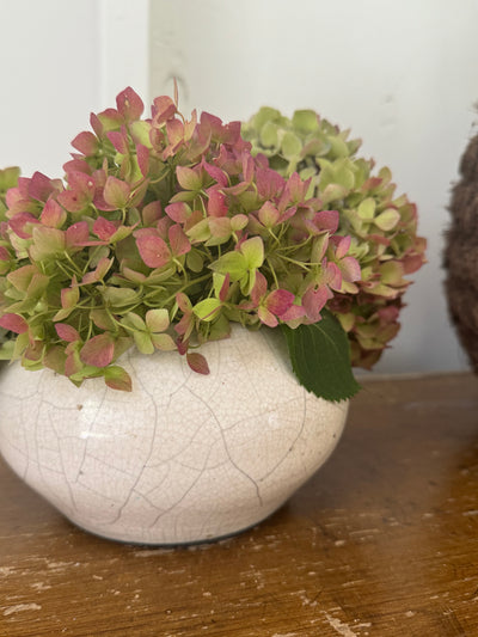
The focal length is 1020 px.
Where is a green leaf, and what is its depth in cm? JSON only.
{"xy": [322, 359], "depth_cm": 62.4}
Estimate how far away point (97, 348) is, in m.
0.56
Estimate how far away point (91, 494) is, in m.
0.60
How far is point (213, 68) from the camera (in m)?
0.89
